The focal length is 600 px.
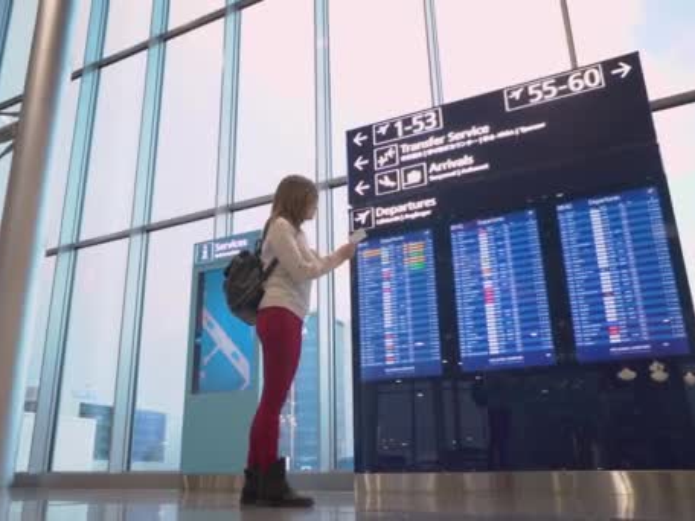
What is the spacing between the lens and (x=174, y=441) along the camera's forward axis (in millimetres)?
4584

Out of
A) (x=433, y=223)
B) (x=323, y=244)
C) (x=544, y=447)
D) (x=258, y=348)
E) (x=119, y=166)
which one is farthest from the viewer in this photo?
(x=119, y=166)

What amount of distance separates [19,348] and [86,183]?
6.91 feet

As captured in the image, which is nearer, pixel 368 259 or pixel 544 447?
pixel 544 447

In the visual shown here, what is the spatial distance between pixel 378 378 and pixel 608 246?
1.17m

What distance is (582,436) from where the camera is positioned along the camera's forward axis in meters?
2.44

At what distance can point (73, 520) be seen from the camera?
5.17 feet

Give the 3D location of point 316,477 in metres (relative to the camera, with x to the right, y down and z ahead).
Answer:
(-0.19, 1.31, 3.63)

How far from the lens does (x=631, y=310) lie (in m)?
2.48

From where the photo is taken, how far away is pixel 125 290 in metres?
5.11

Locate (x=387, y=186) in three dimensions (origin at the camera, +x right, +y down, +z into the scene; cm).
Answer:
(21, -39, 317)

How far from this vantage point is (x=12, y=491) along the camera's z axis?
366 centimetres

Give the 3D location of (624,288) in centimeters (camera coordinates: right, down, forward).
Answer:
(111, 11, 251)

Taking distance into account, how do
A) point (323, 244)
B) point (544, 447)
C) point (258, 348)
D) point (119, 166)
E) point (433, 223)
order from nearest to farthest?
1. point (544, 447)
2. point (433, 223)
3. point (258, 348)
4. point (323, 244)
5. point (119, 166)

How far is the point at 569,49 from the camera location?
12.8 feet

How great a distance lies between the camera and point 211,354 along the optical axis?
12.0 ft

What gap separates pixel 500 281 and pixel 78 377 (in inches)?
159

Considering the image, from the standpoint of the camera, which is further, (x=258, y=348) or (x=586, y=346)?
(x=258, y=348)

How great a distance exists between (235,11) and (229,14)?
0.21ft

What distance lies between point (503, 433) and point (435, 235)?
0.96m

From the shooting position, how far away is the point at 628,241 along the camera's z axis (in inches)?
101

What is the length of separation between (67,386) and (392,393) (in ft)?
11.9
